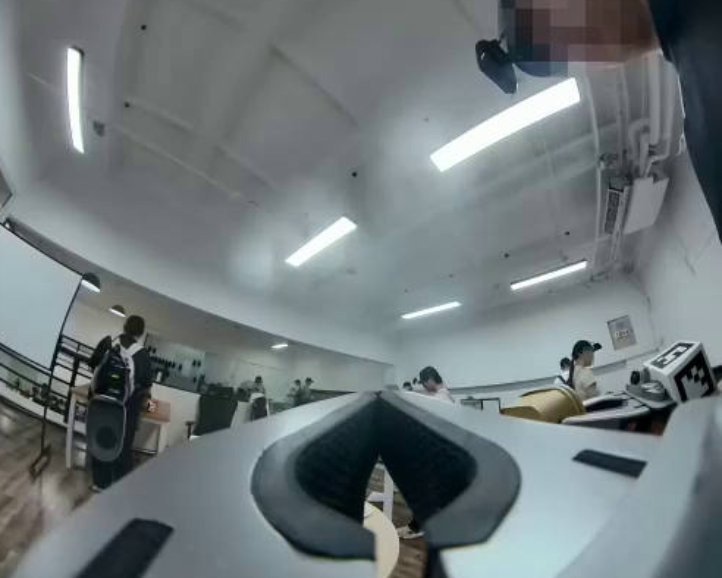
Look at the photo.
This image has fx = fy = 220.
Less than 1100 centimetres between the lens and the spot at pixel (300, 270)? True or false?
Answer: True
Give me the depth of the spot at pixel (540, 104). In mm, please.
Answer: The spot at pixel (540, 104) sits about 959 millimetres away.
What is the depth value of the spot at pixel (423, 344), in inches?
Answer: Depth: 222.4 inches.
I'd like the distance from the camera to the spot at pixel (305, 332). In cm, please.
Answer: It's roughly 432.1 centimetres from the lens.
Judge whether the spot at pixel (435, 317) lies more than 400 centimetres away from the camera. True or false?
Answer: True
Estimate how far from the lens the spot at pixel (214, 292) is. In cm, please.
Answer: About 327.6 centimetres.
